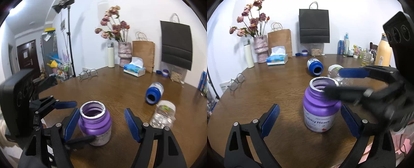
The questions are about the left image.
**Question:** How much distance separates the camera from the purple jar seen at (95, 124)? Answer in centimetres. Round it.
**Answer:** ~11 centimetres

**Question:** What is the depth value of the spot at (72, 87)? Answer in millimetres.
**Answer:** ~409 millimetres

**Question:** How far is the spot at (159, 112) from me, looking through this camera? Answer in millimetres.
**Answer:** ~157 millimetres

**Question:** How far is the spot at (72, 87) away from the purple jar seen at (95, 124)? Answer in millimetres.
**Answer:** ~339 millimetres

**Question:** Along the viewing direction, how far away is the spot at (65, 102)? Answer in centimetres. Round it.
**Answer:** ~17 centimetres

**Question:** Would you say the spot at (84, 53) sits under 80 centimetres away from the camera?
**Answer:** No

